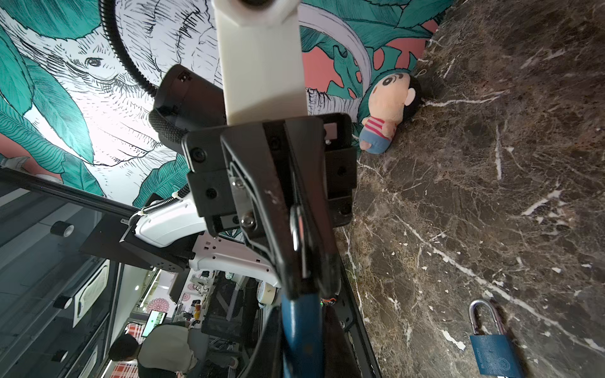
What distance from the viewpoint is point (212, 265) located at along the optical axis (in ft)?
1.362

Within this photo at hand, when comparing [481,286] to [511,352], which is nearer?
[511,352]

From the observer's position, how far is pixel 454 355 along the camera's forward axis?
0.876 feet

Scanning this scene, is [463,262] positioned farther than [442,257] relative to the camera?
No

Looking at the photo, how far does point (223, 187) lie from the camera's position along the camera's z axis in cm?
12.5

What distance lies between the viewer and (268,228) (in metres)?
0.061

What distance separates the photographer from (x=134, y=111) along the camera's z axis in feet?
1.879

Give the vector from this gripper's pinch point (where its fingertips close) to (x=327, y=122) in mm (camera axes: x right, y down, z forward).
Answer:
(19, -95, 41)

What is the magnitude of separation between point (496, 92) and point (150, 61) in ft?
2.377

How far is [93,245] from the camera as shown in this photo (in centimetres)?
72.4

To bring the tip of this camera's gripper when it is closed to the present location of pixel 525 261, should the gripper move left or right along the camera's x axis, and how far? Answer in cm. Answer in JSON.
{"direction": "right", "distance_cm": 25.5}

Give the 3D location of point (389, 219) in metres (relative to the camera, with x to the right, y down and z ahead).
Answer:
(0.189, 0.047, 0.446)

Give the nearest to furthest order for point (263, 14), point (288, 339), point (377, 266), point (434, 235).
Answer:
point (288, 339), point (263, 14), point (434, 235), point (377, 266)

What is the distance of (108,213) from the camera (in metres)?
0.694

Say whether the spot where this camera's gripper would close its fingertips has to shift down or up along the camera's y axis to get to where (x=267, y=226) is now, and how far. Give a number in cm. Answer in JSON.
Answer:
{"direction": "up", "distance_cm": 4.2}

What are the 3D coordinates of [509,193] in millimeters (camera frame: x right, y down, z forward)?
(271, -3, 273)

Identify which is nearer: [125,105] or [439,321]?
[439,321]

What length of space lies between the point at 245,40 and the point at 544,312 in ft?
1.131

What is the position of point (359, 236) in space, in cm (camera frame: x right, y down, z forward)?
(14.5, 9.2, 51.9)

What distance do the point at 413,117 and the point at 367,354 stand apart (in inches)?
18.50

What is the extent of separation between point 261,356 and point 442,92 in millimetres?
535

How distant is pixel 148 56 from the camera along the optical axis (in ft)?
1.705

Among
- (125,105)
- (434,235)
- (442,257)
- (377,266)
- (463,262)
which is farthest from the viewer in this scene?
(125,105)

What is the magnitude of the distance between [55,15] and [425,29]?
873mm

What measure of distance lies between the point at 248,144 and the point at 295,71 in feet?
0.164

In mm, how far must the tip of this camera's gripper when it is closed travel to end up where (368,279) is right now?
393

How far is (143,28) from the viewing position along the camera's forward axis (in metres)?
0.494
